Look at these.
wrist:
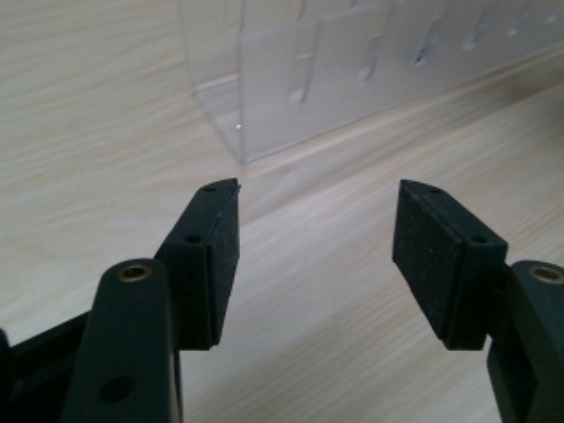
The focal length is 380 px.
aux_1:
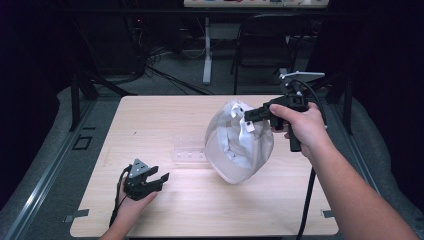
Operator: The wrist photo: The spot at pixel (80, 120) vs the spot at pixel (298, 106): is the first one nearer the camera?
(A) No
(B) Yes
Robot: (A) No
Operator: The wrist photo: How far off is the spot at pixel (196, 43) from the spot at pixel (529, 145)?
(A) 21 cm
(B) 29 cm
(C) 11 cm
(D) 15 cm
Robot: (A) 21 cm
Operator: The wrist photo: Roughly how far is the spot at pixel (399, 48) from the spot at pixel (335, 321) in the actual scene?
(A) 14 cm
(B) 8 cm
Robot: (A) 14 cm
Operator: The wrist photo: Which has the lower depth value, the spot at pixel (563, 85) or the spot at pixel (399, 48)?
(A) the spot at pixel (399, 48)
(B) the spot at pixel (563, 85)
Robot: (A) the spot at pixel (399, 48)
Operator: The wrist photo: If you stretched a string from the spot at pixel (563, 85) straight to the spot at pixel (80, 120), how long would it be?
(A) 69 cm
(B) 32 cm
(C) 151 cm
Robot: (B) 32 cm
